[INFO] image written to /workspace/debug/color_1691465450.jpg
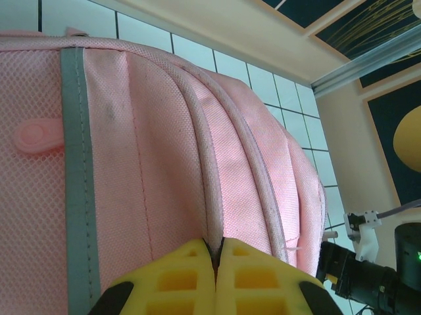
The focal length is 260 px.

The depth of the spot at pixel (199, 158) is 10.9 cm.
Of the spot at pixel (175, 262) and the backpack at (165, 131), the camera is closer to the spot at pixel (175, 262).
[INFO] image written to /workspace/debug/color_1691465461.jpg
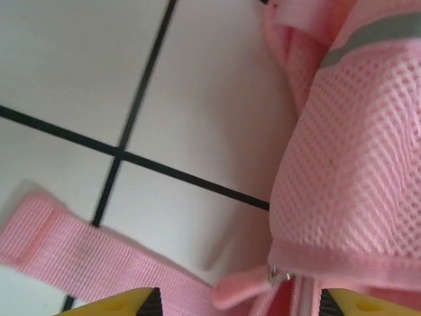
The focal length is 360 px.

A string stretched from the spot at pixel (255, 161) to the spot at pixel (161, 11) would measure 8.1 cm.
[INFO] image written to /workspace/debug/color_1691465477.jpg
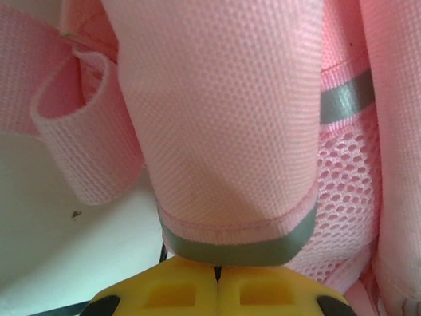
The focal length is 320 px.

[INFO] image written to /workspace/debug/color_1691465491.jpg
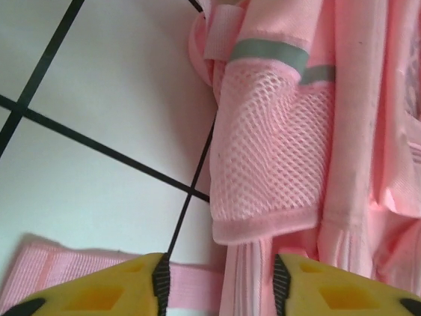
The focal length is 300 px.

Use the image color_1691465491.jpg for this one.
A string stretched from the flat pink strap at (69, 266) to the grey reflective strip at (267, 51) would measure 12.8 cm.
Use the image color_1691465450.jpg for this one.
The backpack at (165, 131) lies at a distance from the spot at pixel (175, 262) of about 6.3 cm.
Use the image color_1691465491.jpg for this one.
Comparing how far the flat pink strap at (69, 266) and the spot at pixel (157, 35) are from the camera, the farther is the spot at pixel (157, 35).
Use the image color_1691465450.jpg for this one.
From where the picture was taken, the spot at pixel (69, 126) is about 12.4 cm away.
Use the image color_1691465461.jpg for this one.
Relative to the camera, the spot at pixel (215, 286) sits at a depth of 16.0 cm.
